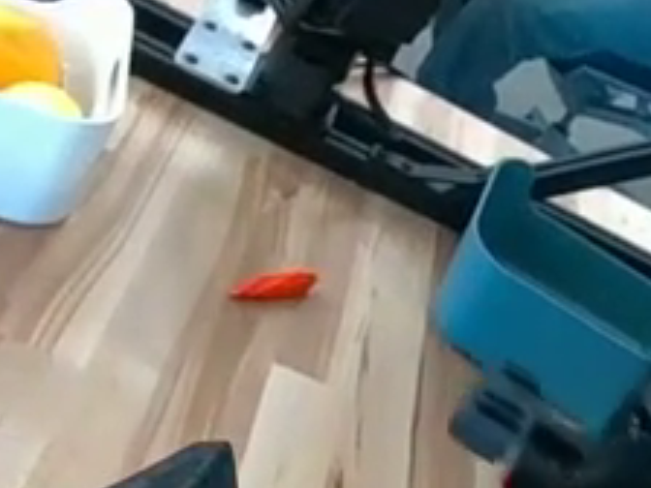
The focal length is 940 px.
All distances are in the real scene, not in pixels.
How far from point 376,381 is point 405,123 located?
0.967 ft

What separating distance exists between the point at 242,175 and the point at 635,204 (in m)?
0.408

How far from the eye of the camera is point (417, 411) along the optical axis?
552mm

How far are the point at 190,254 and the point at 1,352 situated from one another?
0.450 feet

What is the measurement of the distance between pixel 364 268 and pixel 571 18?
1621 mm

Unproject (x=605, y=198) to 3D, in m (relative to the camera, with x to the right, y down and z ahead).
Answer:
(0.259, -0.042, 0.850)

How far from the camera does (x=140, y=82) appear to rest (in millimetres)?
675

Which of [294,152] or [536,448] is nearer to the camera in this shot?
[536,448]

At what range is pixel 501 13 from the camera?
2153 millimetres

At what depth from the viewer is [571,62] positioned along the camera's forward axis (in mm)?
2111

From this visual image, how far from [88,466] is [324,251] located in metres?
0.235

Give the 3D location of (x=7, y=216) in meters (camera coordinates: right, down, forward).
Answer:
(-0.165, -0.013, 0.525)

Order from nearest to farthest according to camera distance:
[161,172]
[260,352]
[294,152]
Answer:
1. [260,352]
2. [161,172]
3. [294,152]

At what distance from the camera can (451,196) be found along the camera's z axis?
27.53 inches

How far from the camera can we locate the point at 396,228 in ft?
2.231

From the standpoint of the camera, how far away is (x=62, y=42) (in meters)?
0.580

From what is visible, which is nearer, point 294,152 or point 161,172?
point 161,172

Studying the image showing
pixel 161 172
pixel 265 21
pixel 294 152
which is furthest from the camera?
pixel 265 21

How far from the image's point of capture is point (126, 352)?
0.497m

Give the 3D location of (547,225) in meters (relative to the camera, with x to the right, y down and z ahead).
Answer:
(0.163, -0.014, 0.677)

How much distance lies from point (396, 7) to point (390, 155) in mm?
124

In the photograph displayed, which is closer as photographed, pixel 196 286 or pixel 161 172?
pixel 196 286

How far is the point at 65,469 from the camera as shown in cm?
43.4
